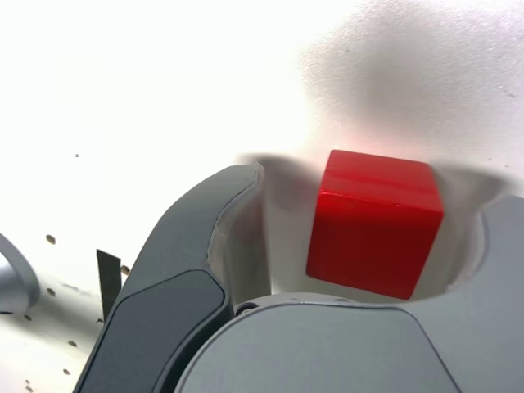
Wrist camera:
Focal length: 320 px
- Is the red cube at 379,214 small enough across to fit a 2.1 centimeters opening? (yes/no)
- No
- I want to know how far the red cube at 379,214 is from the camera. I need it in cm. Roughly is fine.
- The red cube at 379,214 sits about 11 centimeters away.
